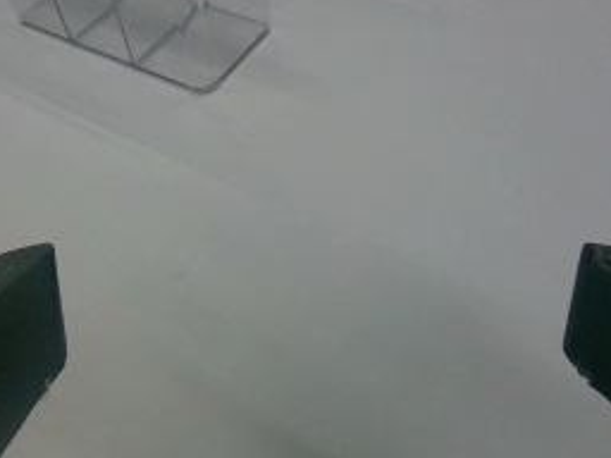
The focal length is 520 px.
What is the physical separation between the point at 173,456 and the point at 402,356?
0.248 ft

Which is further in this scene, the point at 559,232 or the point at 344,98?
the point at 344,98

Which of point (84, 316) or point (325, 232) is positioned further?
point (325, 232)

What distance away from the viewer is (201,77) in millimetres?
241

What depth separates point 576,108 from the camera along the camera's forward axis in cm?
23.0

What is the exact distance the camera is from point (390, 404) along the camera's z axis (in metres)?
0.157

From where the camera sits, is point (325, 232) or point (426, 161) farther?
point (426, 161)

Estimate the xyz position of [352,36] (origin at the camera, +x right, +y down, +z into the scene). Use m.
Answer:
(0.023, -0.095, 0.258)

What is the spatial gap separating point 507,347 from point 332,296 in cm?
5.7

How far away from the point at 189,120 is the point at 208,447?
0.137m

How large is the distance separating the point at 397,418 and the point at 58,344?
4.12 inches

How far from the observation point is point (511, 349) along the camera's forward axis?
0.168 m

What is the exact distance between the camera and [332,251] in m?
0.188

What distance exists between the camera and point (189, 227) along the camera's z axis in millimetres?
193

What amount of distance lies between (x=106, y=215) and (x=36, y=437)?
82 millimetres

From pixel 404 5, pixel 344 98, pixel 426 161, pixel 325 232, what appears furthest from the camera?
pixel 404 5

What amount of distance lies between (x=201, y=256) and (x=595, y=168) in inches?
6.16

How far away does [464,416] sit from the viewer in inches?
6.15

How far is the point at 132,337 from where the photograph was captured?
0.548ft

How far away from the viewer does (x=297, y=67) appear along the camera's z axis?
0.804ft

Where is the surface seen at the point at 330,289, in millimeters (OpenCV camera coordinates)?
(8, 21, 179)

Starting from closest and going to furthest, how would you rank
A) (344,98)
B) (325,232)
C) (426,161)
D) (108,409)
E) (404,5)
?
(108,409) → (325,232) → (426,161) → (344,98) → (404,5)

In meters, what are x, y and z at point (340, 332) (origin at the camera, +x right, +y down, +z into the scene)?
(0.011, 0.034, 0.170)
